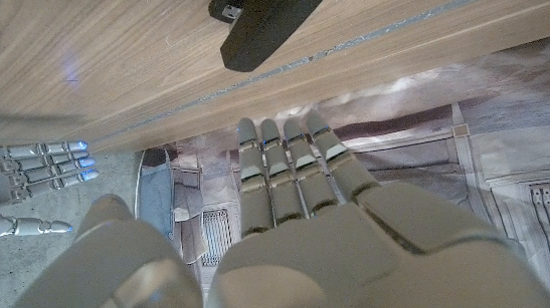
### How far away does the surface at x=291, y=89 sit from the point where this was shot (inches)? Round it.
It's about 19 in away.

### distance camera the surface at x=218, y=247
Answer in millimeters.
It's 794 mm away.

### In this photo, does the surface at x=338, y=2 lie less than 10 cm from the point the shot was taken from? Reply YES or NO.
NO

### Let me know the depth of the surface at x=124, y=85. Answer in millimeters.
The depth is 333 mm.

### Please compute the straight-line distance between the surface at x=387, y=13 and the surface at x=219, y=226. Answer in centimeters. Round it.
Looks like 73 cm.

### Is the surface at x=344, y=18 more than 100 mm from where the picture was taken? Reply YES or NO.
YES

